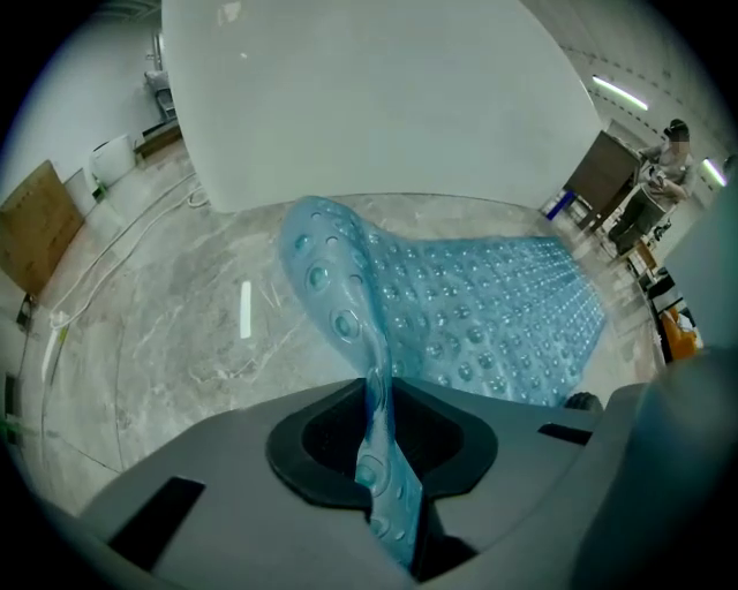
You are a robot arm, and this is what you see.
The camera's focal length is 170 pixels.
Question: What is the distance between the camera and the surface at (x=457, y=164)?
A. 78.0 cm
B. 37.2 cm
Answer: B. 37.2 cm

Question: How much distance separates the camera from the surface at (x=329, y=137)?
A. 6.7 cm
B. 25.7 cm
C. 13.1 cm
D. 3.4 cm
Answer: B. 25.7 cm

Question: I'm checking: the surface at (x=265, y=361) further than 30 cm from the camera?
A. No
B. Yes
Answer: A. No

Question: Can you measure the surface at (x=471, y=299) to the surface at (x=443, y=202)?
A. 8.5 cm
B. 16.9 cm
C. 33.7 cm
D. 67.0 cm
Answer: C. 33.7 cm

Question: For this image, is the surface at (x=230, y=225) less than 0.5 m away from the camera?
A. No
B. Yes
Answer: B. Yes

